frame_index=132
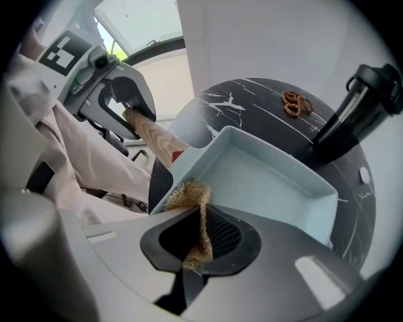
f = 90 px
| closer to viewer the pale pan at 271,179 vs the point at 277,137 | The pale pan at 271,179. |
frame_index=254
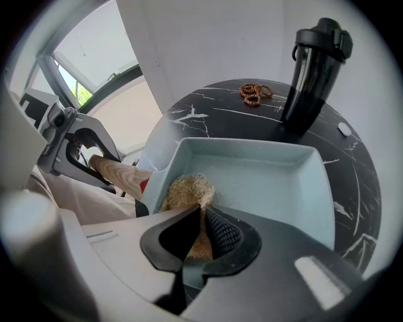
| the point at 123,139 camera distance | 40.3 in. |
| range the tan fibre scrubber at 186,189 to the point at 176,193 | 0.5 in. |
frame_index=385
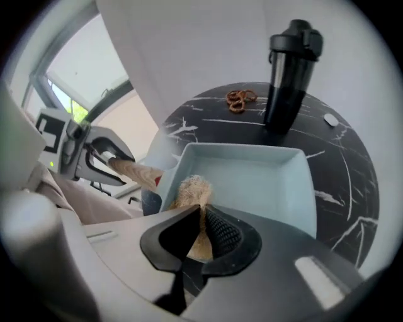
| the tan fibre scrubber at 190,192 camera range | 4.9 in. |
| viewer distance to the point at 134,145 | 40.3 in. |
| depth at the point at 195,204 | 4.6 in. |
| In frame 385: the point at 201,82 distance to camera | 21.5 in. |
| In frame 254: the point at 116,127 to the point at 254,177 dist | 54.4 in. |
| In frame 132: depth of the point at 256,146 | 4.7 in. |
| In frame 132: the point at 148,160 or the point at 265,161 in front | The point at 265,161. |
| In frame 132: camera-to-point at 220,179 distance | 5.0 in. |
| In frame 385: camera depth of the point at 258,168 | 5.8 in. |
